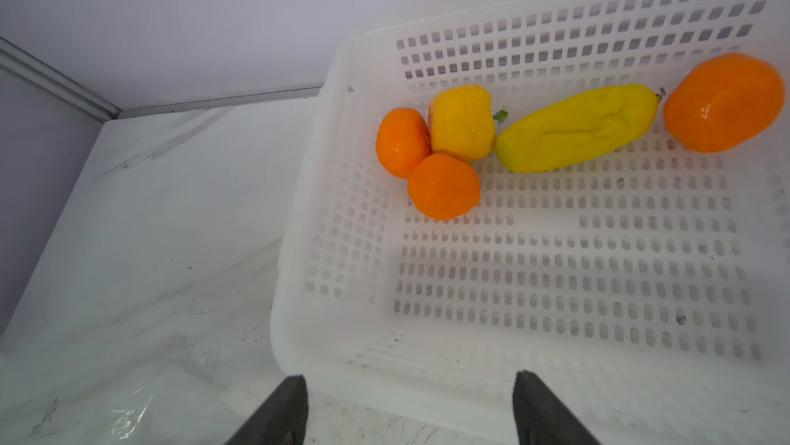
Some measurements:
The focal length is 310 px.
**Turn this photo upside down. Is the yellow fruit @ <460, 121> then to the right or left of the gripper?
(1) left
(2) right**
(1) left

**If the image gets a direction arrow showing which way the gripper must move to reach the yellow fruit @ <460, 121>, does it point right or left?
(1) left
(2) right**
(2) right

